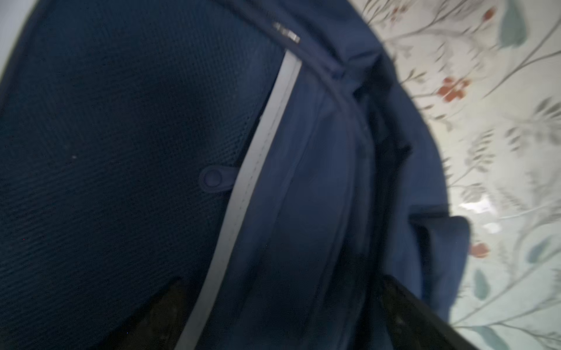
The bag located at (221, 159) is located 0.06 m from the end effector's fingertips.
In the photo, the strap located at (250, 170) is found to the left of the gripper.
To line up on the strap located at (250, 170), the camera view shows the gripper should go up.
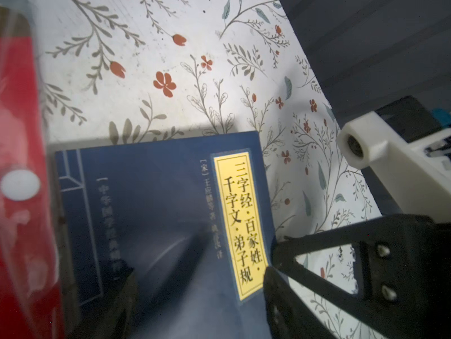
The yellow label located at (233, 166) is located 0.07 m from the end effector's fingertips.
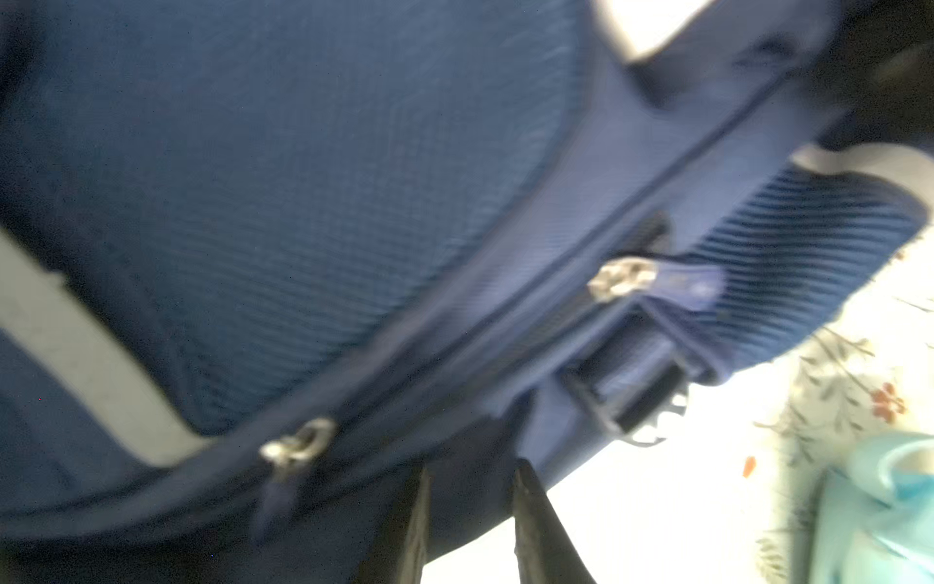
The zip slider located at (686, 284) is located 0.08 m from the end effector's fingertips.
